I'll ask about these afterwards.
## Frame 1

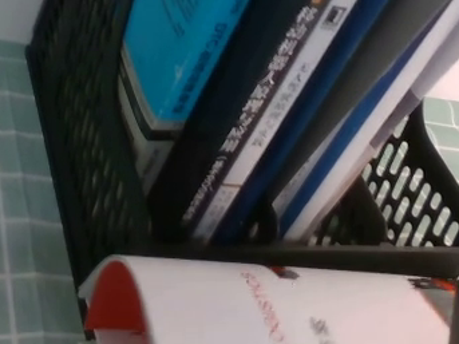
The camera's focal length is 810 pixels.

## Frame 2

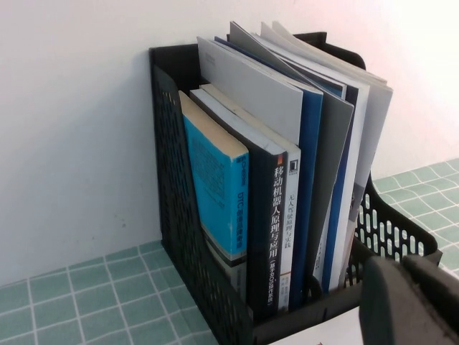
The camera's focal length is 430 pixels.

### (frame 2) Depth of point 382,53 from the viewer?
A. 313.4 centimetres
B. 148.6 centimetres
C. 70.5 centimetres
C. 70.5 centimetres

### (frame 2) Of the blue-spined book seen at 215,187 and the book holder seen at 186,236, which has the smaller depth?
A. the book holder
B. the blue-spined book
B. the blue-spined book

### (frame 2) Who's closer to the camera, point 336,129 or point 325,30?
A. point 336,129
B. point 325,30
A. point 336,129

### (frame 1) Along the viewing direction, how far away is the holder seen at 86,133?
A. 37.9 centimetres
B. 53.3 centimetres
B. 53.3 centimetres

